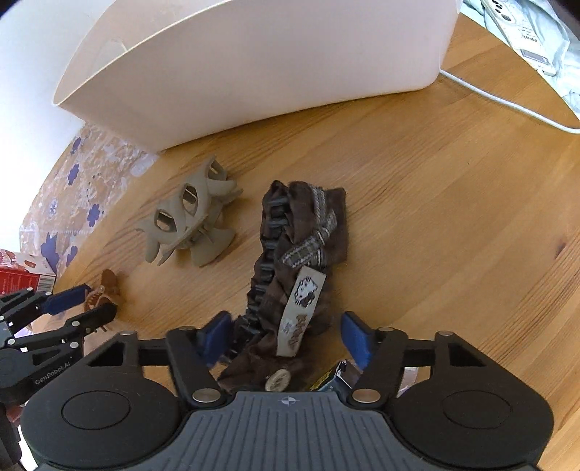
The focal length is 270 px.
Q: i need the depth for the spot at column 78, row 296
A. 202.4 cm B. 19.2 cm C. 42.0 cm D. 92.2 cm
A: B
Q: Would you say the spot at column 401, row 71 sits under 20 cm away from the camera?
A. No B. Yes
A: B
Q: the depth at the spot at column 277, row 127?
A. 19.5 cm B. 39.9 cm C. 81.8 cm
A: A
